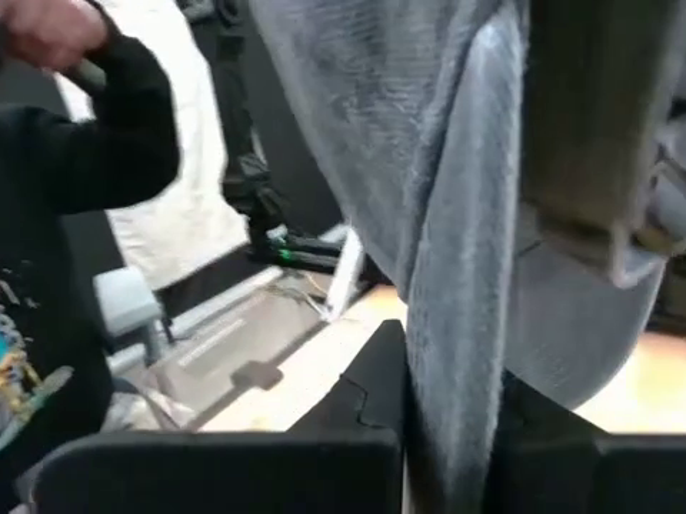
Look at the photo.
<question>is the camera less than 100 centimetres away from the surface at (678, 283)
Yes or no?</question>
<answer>Yes</answer>
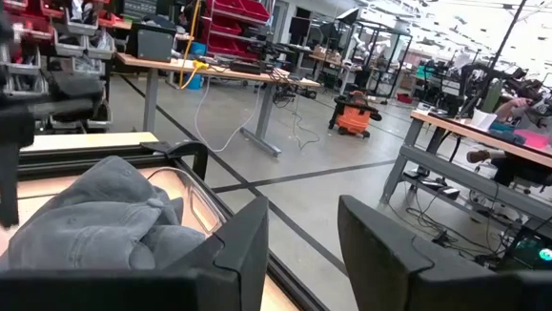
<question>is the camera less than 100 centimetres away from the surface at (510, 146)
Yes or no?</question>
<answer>No</answer>
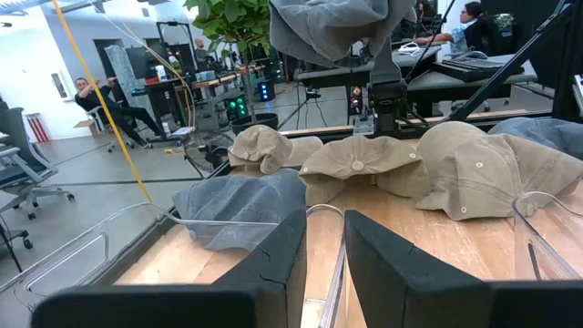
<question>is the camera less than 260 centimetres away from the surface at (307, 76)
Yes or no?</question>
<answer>Yes</answer>
